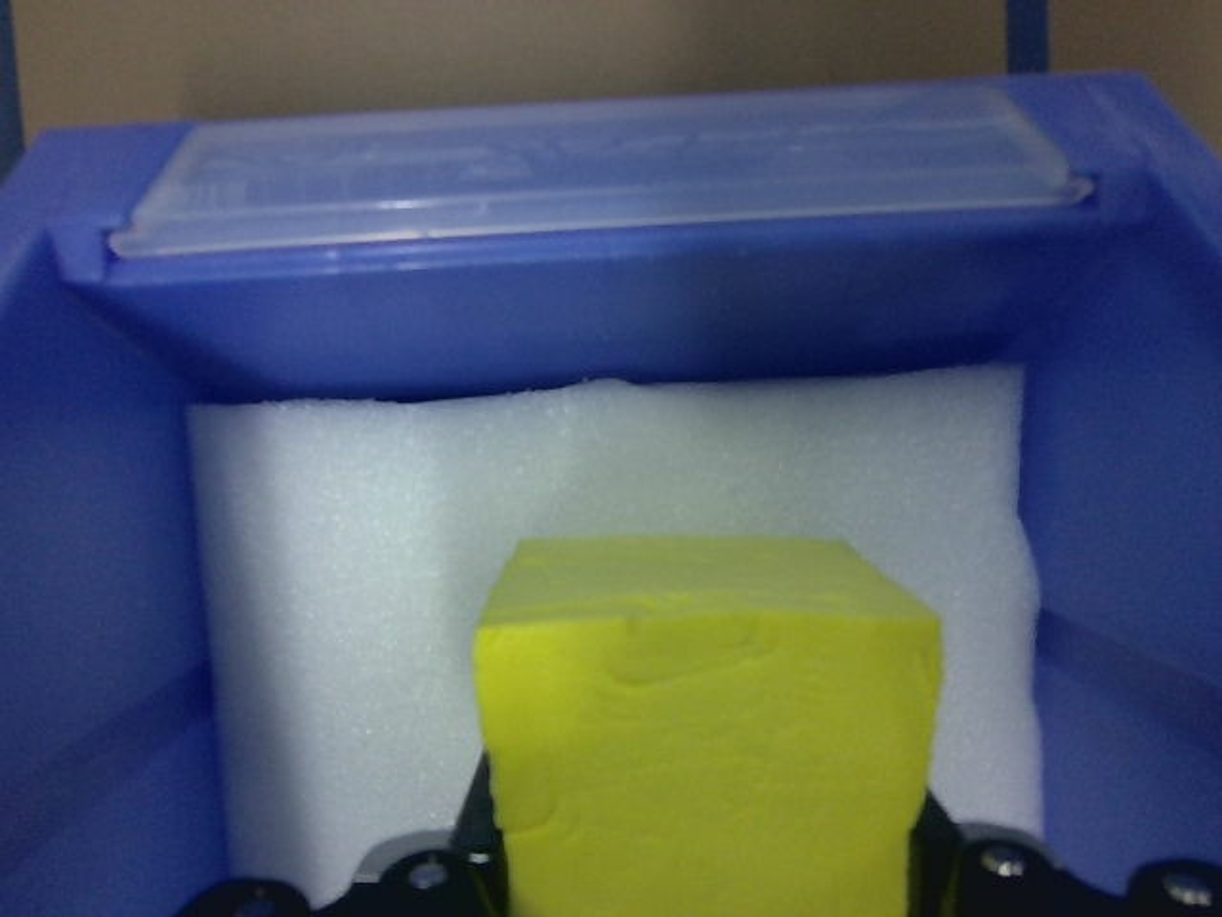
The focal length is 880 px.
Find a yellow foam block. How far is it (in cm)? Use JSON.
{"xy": [707, 707], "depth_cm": 12.3}
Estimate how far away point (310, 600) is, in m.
0.180
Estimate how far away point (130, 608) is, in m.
0.157
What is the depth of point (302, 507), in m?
0.179
